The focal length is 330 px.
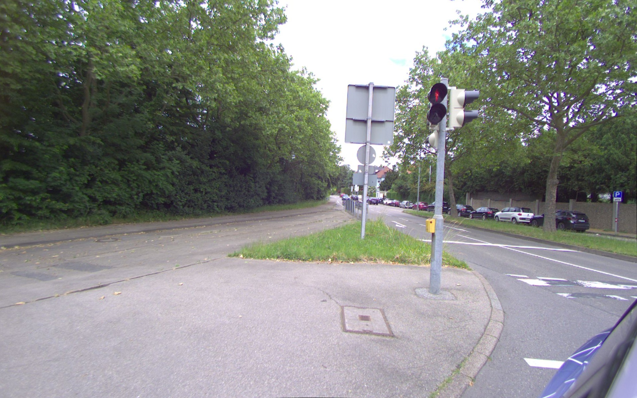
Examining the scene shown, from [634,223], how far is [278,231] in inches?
1040

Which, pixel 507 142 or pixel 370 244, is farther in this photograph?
pixel 507 142

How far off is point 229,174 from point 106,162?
7.87 m

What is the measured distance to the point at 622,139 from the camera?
2529 cm

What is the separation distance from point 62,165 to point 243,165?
39.8ft

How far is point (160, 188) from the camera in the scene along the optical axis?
16098 millimetres

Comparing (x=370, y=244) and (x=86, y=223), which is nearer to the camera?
(x=370, y=244)

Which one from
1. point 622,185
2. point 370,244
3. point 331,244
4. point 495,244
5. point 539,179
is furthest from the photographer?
point 539,179

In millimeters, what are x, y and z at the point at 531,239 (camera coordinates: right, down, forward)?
(9648, 1901, 14648)

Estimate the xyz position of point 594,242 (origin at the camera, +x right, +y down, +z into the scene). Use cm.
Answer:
(1049, 170, 1235)

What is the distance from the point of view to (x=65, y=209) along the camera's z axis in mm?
12523

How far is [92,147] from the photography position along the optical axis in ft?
45.0

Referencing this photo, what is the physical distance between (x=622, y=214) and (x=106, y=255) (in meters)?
32.6

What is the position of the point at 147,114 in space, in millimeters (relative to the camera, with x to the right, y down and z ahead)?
(-8235, -3843, 16309)

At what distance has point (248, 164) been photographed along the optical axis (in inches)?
891

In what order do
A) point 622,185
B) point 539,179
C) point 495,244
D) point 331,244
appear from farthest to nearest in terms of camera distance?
1. point 539,179
2. point 622,185
3. point 495,244
4. point 331,244

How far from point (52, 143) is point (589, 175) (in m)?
35.7

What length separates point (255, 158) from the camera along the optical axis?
21.1 metres

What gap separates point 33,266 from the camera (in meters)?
7.19

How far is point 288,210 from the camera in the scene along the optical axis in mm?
27424

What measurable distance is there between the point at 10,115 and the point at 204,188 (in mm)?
8697

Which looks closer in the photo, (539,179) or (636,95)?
(636,95)

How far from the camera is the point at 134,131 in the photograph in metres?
16.3
